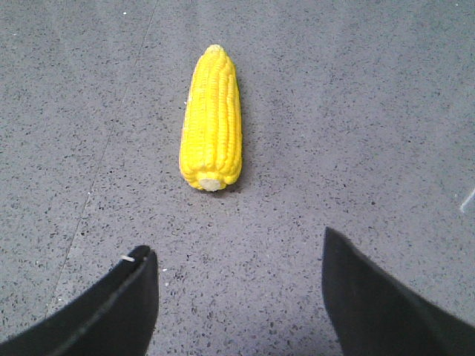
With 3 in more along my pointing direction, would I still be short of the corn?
yes

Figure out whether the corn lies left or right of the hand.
Should be left.

